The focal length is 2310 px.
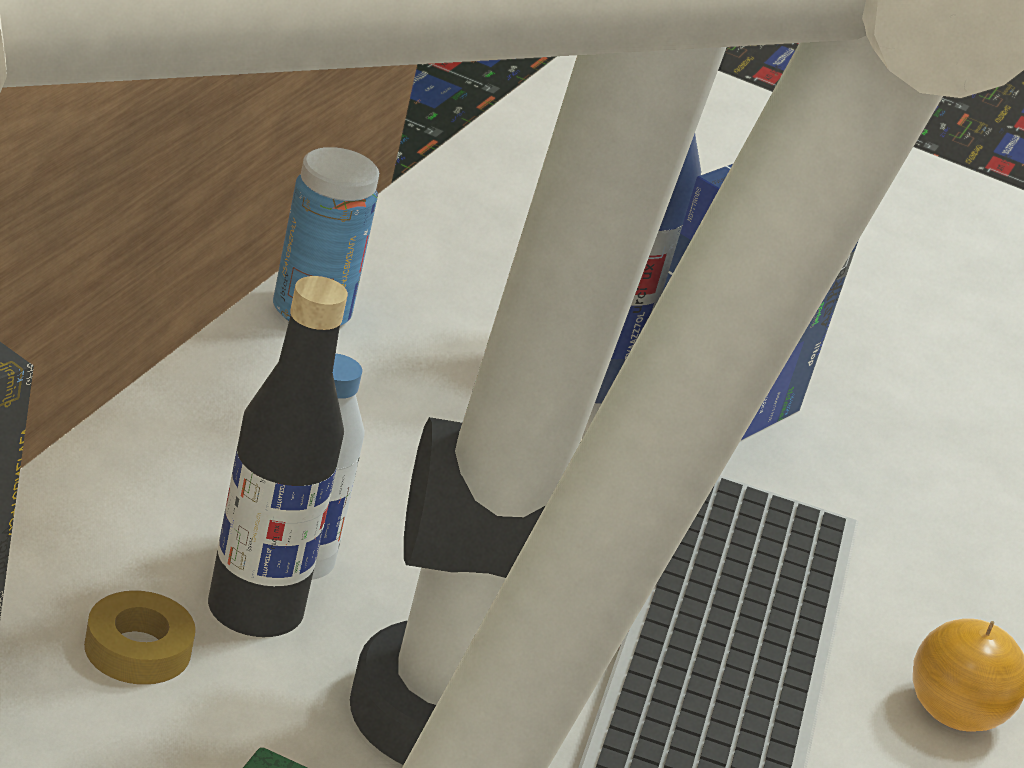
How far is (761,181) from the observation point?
83.6 cm

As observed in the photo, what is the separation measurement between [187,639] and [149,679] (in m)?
0.033

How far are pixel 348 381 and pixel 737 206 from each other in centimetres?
58.2

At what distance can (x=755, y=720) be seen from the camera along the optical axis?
55.73 inches

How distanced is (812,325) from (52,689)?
0.653 metres

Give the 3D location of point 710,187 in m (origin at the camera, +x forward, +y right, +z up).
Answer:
(1.584, 0.136, 0.135)

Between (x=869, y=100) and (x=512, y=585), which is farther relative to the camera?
(x=512, y=585)

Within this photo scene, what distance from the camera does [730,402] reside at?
87.2cm

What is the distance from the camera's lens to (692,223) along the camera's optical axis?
1603 mm

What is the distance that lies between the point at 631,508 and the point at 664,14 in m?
0.212

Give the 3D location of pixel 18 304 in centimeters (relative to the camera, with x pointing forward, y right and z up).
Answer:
(181.3, -38.7, 6.2)

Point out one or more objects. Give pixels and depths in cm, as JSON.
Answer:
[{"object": "keyboard", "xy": [730, 640], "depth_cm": 148.3}, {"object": "bottle", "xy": [283, 474], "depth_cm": 133.9}]

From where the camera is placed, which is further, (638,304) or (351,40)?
(638,304)

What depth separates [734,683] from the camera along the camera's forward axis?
4.730 ft

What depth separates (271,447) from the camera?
133.2cm

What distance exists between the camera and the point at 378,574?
148.2 centimetres

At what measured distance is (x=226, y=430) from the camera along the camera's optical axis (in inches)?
62.16

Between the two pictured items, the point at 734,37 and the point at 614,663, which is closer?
the point at 734,37
